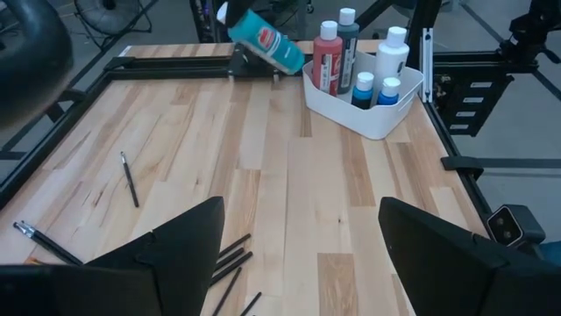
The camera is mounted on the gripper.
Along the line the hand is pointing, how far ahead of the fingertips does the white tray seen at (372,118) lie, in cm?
Still 38.0 centimetres.
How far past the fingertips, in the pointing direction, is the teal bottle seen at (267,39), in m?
0.392 metres along the approach axis.
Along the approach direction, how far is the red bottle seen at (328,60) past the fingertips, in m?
0.430 metres ahead.
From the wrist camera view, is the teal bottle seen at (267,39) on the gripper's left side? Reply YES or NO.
YES
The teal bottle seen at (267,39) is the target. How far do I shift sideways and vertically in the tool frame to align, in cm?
It's 3.5 centimetres to the left and 8.2 centimetres up in the gripper's frame.
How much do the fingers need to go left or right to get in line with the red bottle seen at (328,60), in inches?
Close to 2.7 inches to the right.
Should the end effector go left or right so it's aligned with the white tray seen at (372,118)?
It's right for the white tray seen at (372,118).
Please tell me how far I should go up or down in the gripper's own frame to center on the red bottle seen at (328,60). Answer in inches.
The TCP, moving up or down in the gripper's own frame to center on the red bottle seen at (328,60), needs to go 2.0 inches up.
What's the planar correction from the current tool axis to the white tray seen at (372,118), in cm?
The sideways and vertical offset from the gripper's axis to the white tray seen at (372,118) is 14.2 centimetres to the right and 4.2 centimetres down.
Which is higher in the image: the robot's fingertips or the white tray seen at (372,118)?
In the image, the white tray seen at (372,118) appears higher than the robot's fingertips.
